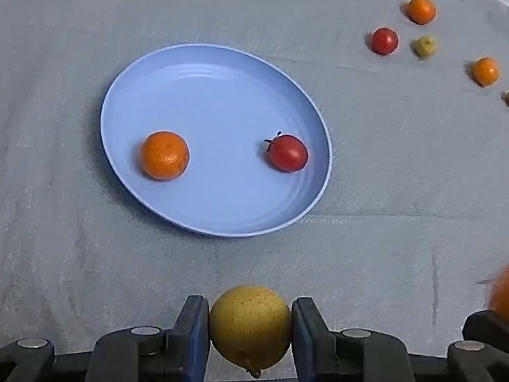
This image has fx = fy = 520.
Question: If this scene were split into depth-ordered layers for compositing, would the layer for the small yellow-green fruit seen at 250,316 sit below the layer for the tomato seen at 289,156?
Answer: no

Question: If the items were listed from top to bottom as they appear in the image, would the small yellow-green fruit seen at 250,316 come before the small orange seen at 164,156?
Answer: no

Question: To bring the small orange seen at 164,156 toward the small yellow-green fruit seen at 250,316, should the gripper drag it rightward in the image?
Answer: yes

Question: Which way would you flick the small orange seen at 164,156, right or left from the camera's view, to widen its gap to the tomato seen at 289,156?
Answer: left

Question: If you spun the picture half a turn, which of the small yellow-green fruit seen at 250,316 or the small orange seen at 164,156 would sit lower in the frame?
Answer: the small orange

